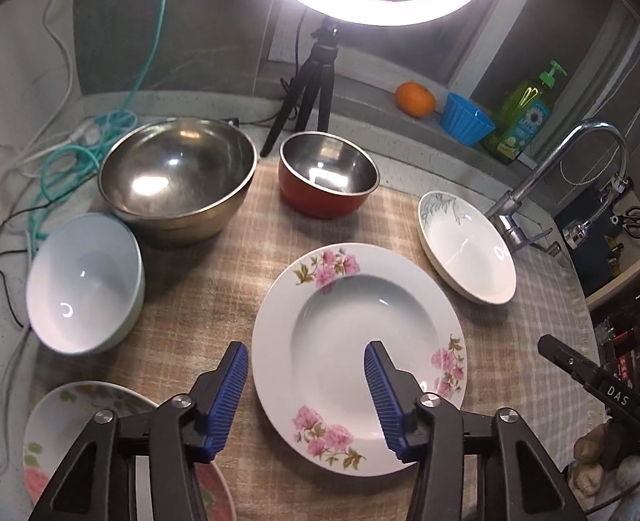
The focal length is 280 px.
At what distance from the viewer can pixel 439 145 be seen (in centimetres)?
46.2

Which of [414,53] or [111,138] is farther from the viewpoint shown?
[414,53]

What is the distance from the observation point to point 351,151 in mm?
313

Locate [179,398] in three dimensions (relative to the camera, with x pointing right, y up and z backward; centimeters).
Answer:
(-4.4, -4.3, -7.2)

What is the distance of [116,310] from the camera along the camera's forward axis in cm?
17.0

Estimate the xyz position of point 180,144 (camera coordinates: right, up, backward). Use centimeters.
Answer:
(-13.9, 11.9, -23.8)

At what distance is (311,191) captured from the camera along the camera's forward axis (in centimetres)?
25.3

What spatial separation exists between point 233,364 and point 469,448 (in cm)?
9.1

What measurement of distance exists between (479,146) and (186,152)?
0.555 m

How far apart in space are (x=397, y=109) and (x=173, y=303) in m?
0.465

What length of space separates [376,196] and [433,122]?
25.8cm

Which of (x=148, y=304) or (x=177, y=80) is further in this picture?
(x=177, y=80)

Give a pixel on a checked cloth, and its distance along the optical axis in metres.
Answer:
[205,291], 0.219 metres

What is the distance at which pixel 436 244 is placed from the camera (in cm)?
33.8

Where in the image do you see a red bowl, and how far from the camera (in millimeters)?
(329, 176), 322 millimeters

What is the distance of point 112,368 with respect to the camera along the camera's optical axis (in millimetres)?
163

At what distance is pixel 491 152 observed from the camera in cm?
48.1

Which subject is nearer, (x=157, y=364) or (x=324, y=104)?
(x=157, y=364)

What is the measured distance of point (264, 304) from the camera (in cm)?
20.4
